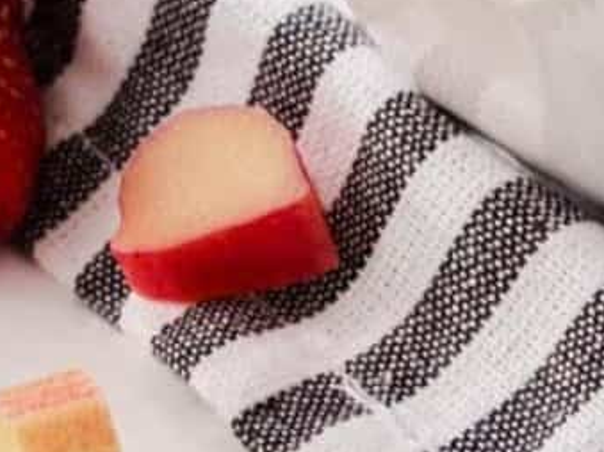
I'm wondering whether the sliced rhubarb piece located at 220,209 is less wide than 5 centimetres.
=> Yes.
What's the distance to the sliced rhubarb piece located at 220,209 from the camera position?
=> About 44.6 centimetres.
